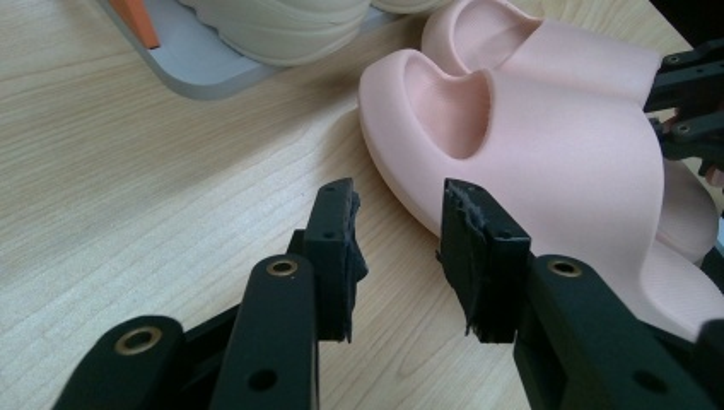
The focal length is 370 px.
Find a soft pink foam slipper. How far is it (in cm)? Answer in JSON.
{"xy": [480, 36], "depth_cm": 26.0}
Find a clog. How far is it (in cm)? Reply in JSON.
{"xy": [286, 31], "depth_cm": 18.0}
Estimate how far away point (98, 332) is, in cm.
14.3
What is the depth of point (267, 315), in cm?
6.1
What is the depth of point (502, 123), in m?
0.179
